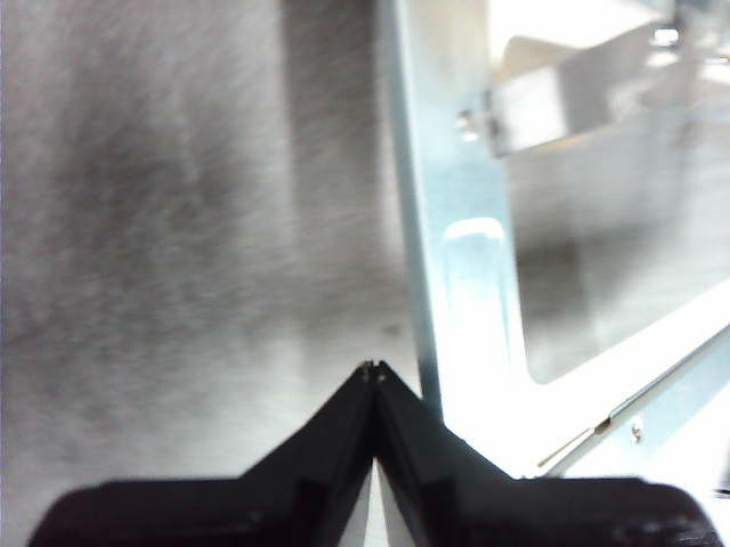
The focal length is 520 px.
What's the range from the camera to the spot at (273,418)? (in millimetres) around 154 mm
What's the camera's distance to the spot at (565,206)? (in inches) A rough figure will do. around 9 in
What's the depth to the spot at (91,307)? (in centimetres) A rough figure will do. around 12 cm
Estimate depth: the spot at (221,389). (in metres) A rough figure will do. around 0.14 m
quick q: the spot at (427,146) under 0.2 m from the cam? yes
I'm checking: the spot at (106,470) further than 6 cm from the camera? yes
